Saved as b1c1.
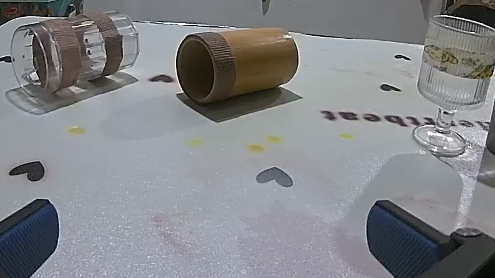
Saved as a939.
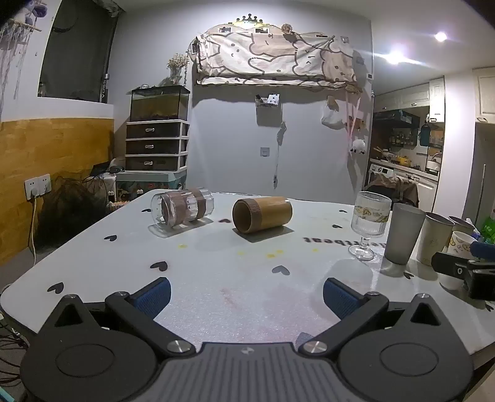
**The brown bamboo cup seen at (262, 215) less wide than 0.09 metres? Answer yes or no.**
Yes.

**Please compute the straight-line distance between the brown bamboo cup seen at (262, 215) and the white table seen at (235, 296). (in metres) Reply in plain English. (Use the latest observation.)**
The vector from the brown bamboo cup seen at (262, 215) to the white table seen at (235, 296) has a length of 0.213 metres.

